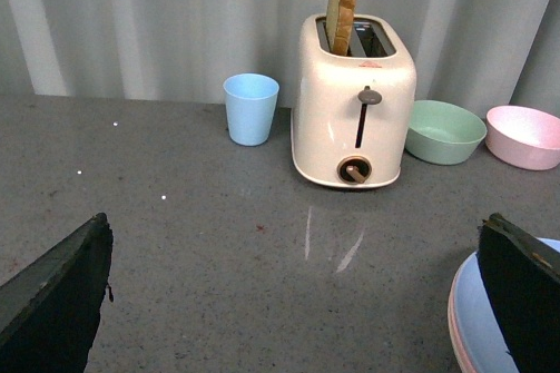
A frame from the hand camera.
The toaster seen at 351,110 — how far ahead of the fingertips along the approach axis?
36.2 centimeters.
The toaster seen at 351,110, relative to the gripper: left side or right side?
Right.
